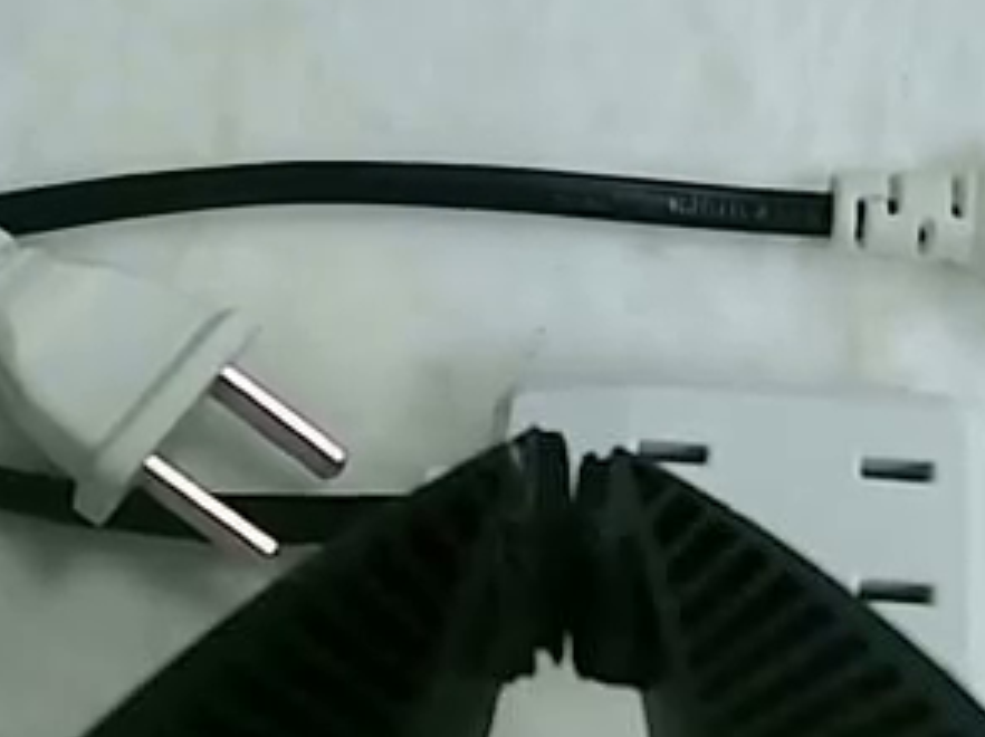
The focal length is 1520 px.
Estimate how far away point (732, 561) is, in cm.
11.6
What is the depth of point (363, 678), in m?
0.102
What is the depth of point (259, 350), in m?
0.167
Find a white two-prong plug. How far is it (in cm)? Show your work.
Location: (95, 353)
Edge pixels: (48, 457), (117, 272)
Size in the image = sqrt((117 - 48)^2 + (457 - 272)^2) = 197 px
True size ≈ 1.9 cm
Depth = focal length * true size / size in the image = 1520 * 1.9 / 197 = 14.7 cm
